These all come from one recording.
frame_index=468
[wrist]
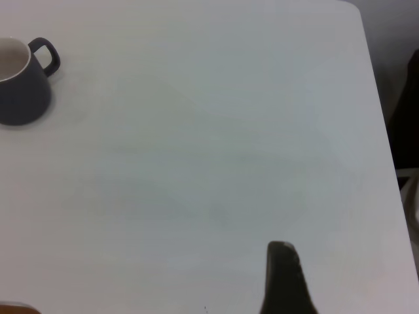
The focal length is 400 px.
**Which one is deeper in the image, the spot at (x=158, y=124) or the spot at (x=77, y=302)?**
It's the spot at (x=158, y=124).

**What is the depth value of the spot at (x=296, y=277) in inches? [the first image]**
4.1 inches from the camera.

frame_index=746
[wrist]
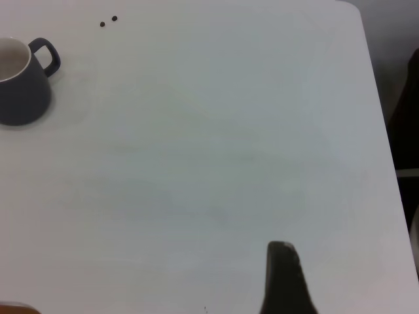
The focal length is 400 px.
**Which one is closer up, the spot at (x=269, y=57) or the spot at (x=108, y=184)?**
the spot at (x=108, y=184)

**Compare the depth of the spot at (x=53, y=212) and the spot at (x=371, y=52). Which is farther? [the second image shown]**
It would be the spot at (x=371, y=52).

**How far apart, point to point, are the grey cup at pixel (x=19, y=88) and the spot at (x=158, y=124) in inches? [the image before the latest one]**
roughly 6.9 inches

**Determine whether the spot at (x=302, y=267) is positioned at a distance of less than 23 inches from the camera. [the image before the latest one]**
Yes.

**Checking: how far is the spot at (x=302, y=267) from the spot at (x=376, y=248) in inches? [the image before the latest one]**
Straight line: 3.7 inches.

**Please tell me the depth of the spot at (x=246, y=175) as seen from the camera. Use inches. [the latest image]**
The spot at (x=246, y=175) sits about 20.3 inches away.

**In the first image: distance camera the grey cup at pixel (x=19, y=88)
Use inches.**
About 19.2 inches.

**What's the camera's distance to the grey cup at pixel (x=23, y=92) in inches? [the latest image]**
Somewhere near 19.4 inches.

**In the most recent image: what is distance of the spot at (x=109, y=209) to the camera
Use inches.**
19.1 inches.

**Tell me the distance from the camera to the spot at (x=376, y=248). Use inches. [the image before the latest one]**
About 18.7 inches.

